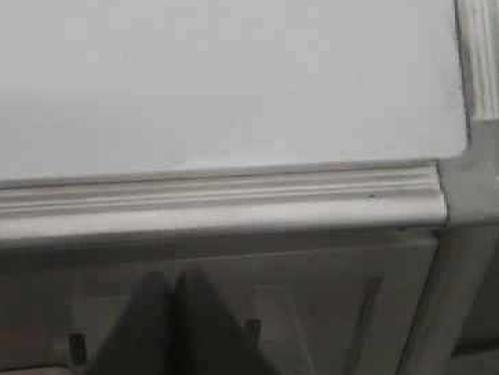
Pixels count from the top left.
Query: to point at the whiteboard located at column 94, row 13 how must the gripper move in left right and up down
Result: Move the gripper 0.024 m left and 0.035 m up.
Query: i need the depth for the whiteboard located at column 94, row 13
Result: I'd say 0.197 m.
